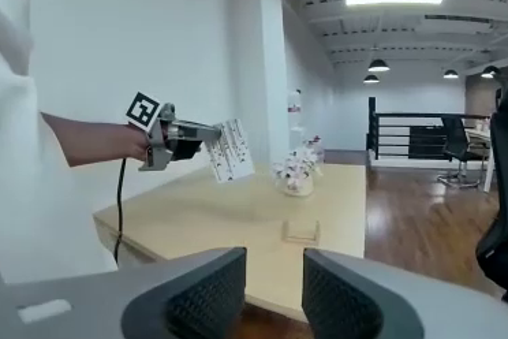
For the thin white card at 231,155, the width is 84 mm.
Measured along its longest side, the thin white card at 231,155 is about 123 mm.
